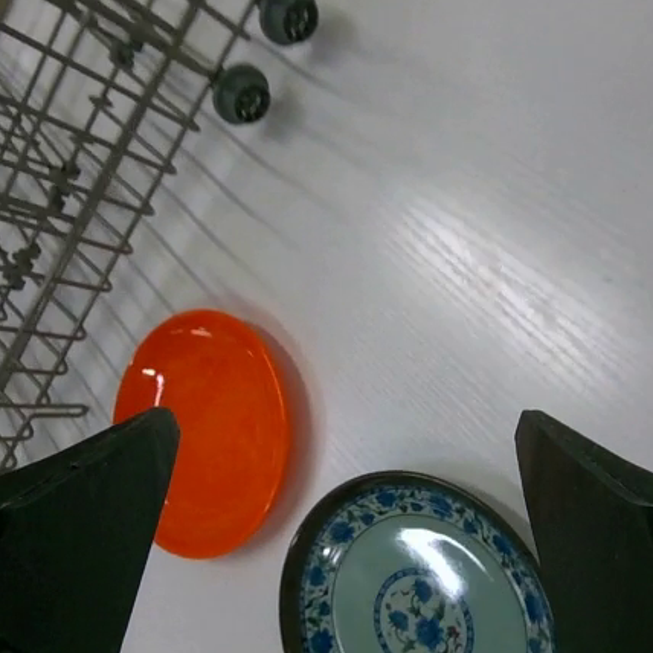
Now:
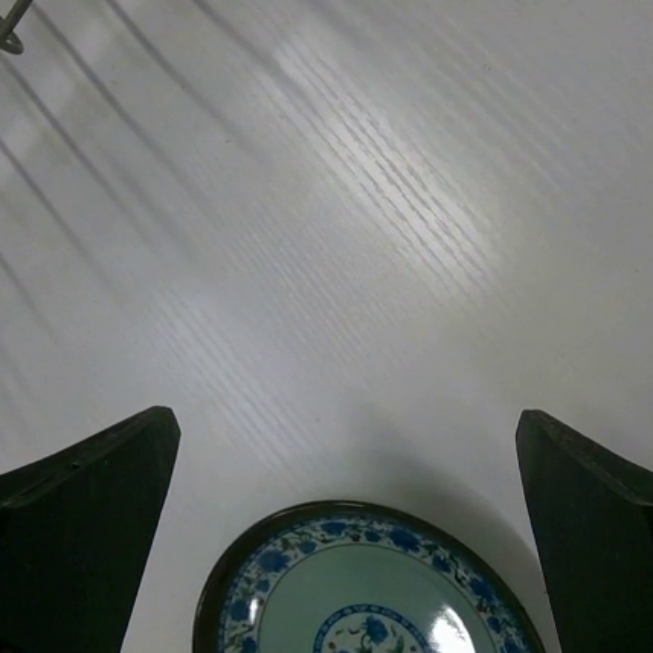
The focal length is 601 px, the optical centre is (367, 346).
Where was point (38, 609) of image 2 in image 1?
on the gripper
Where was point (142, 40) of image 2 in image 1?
[229, 195]
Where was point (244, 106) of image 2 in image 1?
[294, 222]
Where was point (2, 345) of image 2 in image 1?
hidden
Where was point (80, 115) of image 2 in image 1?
[194, 251]
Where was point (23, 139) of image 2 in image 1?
[160, 274]
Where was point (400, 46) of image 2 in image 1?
[388, 161]
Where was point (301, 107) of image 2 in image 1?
[329, 215]
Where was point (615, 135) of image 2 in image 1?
[540, 185]
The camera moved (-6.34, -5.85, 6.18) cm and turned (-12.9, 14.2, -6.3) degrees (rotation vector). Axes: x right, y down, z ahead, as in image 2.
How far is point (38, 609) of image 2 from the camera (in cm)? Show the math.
In image 1: it moves with the camera, so can't triangulate
Depth ≈ 8.9 cm
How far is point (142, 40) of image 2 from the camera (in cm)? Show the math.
In image 1: (229, 195)
Lens distortion: small
Corrected for the turn = (229, 195) rotated by (12.9, -14.2, 6.3) degrees = (66, -11)
Parallax in x = 66 − 142 = -76 px
Pixels from centre = 66 − 367 = -301 px
Depth = (focal length × move right − pixels from centre × move ahead) ÷ parallax = (601 × (-6.34) − (-301) × 6.18) ÷ (-76) = (-3810.34 − (-1860.18)) ÷ (-76) = -1950.16 ÷ (-76) = 25.7 cm
